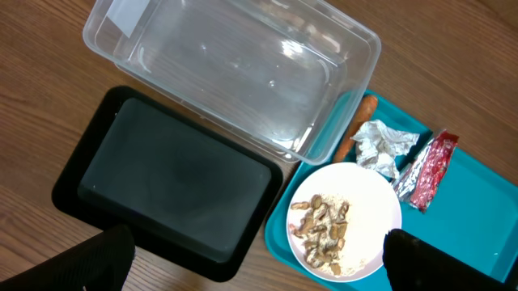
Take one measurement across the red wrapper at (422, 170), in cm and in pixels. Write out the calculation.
Actual size ≈ 12.3 cm
Endpoints: (406, 201), (445, 131)
Size in the image = √((445 - 406)² + (201 - 131)²) = 80 px
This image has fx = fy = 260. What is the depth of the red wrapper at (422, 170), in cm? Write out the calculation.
Depth = focal length × actual size / size in the image = 260 × 12.3 / 80 = 40.0 cm
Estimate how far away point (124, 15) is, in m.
0.33
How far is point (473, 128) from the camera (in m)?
0.46
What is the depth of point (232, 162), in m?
0.40
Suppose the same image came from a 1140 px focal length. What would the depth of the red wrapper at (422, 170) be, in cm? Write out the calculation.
Depth = focal length × actual size / size in the image = 1140 × 12.3 / 80 = 175.3 cm
